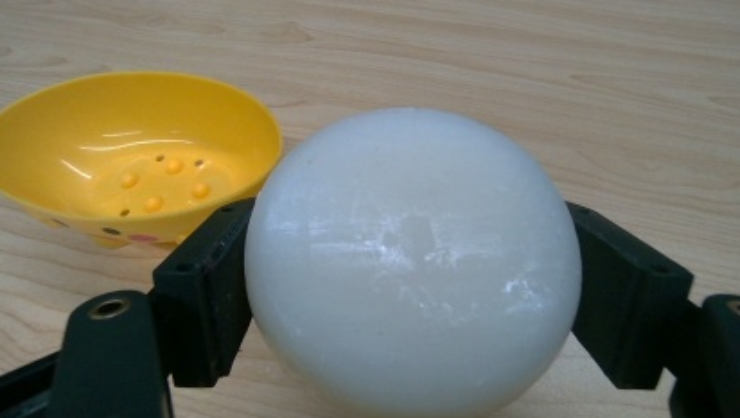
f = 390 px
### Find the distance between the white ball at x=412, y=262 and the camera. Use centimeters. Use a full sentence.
Seen from the camera, the white ball at x=412, y=262 lies at a depth of 6.7 cm.

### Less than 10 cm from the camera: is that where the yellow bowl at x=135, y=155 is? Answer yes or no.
no

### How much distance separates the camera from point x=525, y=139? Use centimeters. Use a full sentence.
From where the picture was taken, point x=525, y=139 is about 21.5 cm away.

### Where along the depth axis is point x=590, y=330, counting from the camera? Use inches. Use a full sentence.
Point x=590, y=330 lies at roughly 3.1 in from the camera.

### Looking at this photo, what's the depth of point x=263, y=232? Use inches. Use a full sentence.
Point x=263, y=232 appears at a camera distance of 2.9 in.

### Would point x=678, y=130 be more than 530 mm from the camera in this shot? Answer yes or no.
no

